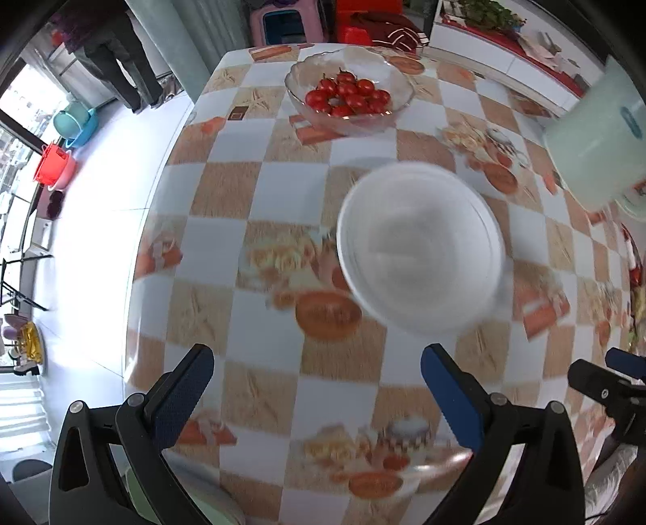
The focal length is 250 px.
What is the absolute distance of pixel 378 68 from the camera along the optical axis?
21.3 cm

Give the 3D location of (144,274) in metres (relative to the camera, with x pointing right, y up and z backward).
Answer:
(-0.180, 0.001, -0.213)

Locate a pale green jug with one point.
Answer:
[598, 150]

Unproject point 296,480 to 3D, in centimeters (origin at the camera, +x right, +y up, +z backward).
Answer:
(-1.9, -19.0, -17.1)

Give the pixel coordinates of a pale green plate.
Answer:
[202,505]

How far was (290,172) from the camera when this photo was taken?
21.8 cm

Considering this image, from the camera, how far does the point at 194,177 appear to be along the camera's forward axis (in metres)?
0.226

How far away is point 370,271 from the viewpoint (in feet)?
0.648

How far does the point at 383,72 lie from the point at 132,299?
1.264ft

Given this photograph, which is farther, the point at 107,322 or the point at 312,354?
the point at 107,322

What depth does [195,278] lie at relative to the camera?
0.208m

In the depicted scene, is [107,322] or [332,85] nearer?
[332,85]

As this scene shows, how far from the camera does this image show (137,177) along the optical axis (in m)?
0.933

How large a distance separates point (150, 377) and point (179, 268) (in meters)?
0.118

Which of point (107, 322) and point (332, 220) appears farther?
point (107, 322)

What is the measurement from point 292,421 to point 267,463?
0.056 m

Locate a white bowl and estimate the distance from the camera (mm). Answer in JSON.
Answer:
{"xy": [420, 246], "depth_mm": 199}

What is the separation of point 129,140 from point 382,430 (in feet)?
5.684

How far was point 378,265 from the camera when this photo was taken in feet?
0.653

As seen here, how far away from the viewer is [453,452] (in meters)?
0.164
